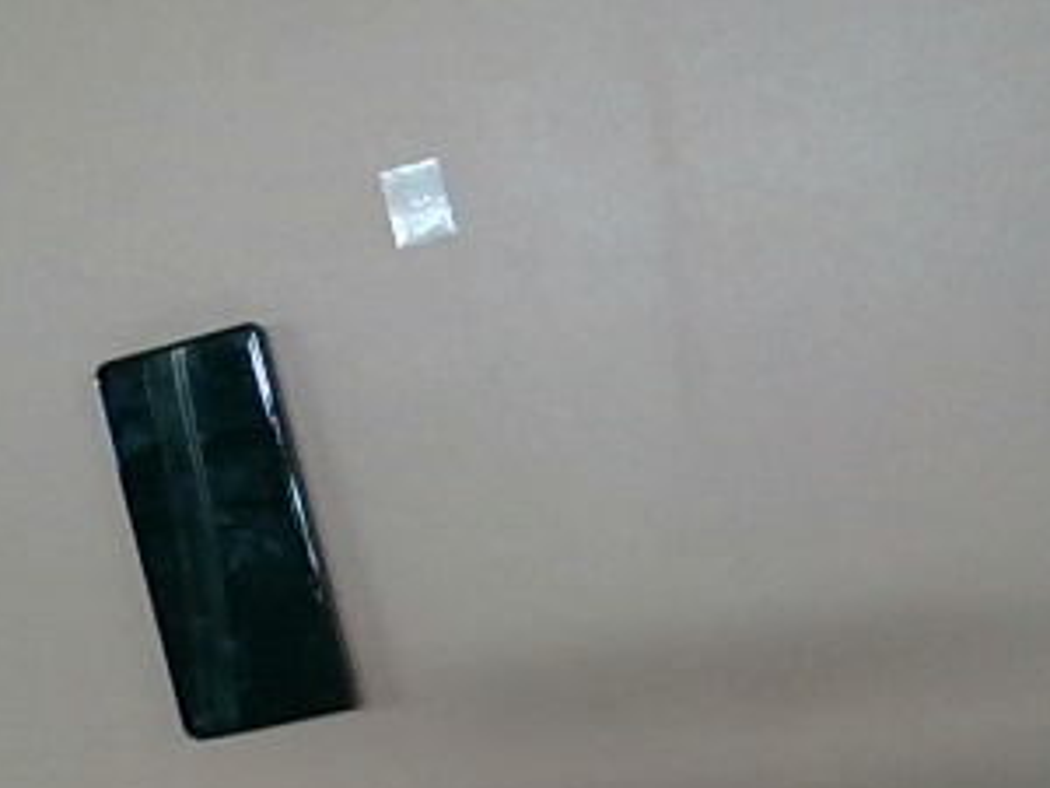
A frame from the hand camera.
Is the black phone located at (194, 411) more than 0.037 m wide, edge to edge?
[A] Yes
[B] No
[A] Yes
